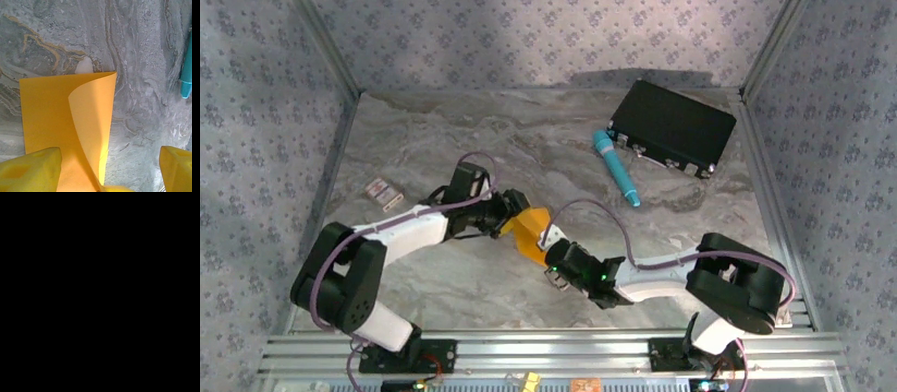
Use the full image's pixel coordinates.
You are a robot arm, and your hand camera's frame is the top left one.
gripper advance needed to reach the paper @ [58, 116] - 4.0 centimetres
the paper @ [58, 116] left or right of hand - left
